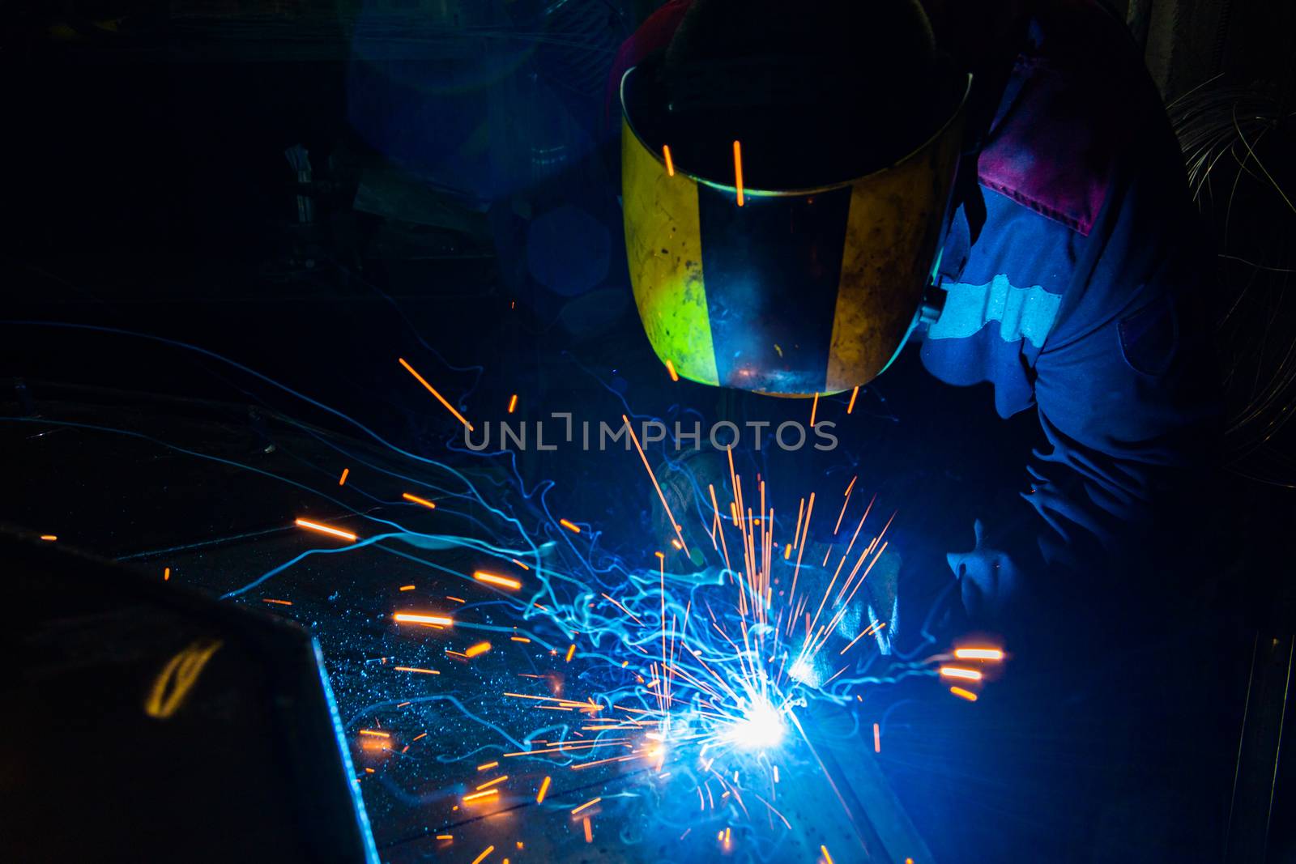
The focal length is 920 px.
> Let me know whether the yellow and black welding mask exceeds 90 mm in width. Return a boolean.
True
